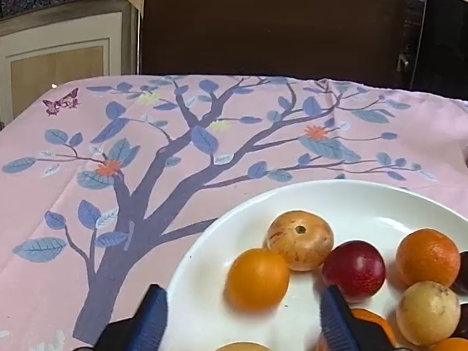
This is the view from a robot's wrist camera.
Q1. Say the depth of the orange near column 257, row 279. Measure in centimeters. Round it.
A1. 19cm.

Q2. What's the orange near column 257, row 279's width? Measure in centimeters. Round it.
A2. 4cm.

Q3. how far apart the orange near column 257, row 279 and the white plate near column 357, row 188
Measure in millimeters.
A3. 120mm.

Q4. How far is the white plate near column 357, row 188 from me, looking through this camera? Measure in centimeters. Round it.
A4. 26cm.

